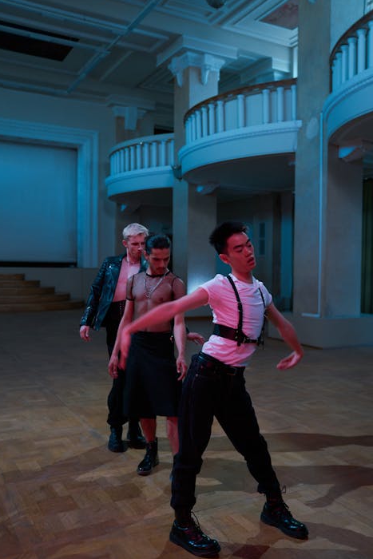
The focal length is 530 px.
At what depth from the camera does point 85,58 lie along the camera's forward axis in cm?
1478

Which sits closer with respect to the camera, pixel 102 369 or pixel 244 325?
pixel 244 325

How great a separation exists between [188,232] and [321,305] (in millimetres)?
4870

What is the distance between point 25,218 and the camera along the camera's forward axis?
699 inches

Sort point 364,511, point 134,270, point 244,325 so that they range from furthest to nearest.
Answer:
point 134,270, point 364,511, point 244,325

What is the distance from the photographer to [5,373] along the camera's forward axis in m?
6.51

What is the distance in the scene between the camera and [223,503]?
294cm

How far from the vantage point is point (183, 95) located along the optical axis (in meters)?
12.9

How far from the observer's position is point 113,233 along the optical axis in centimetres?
1778

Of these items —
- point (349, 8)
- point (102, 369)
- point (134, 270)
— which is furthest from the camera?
point (349, 8)

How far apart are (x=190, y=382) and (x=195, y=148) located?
28.4 feet

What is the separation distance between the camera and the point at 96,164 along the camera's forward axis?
1750cm

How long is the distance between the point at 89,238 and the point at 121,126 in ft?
12.7

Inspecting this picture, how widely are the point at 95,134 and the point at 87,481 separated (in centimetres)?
1562

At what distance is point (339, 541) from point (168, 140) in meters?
12.1

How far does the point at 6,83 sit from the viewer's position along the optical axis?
1574cm

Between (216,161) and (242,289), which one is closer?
(242,289)

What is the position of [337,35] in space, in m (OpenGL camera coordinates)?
(2.43, 3.93, -8.49)

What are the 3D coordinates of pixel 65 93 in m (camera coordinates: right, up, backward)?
(-3.73, 5.77, -16.38)

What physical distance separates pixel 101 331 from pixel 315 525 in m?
8.79

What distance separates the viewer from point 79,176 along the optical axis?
58.5 feet

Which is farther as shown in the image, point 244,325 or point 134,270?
point 134,270

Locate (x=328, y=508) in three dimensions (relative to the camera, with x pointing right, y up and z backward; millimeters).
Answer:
(772, -1242, -2868)
